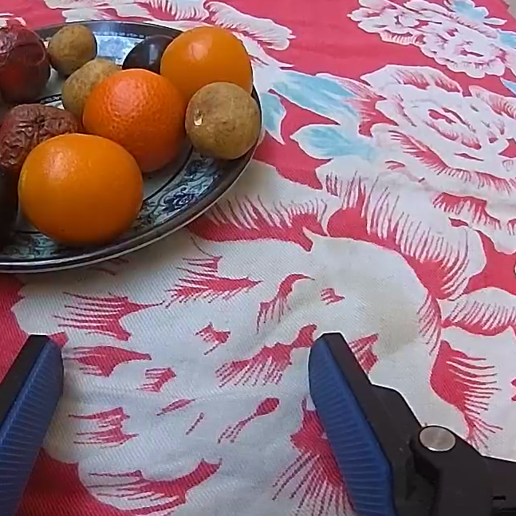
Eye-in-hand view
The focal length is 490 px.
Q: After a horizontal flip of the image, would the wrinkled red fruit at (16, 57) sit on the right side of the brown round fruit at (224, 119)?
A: yes
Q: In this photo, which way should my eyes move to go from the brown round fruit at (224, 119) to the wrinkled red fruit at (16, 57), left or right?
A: left
